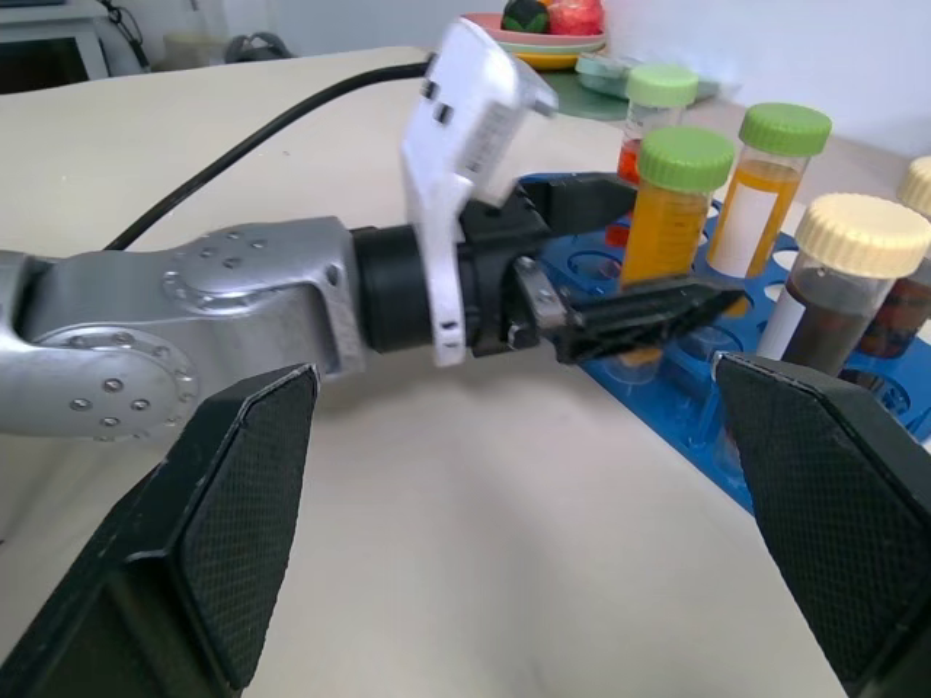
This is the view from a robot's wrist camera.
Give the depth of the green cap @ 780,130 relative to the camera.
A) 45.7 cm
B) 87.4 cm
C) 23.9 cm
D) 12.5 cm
C
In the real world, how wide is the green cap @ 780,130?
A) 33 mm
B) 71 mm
A
